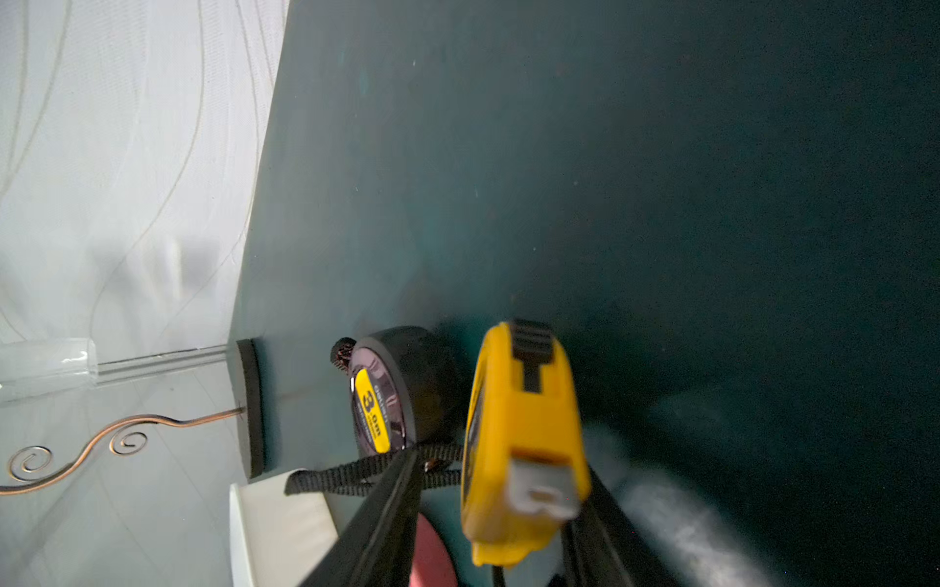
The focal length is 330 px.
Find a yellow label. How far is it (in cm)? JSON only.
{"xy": [364, 386], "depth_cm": 14.5}
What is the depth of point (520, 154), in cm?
12.4
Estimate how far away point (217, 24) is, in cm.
31.9
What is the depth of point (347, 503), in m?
0.275
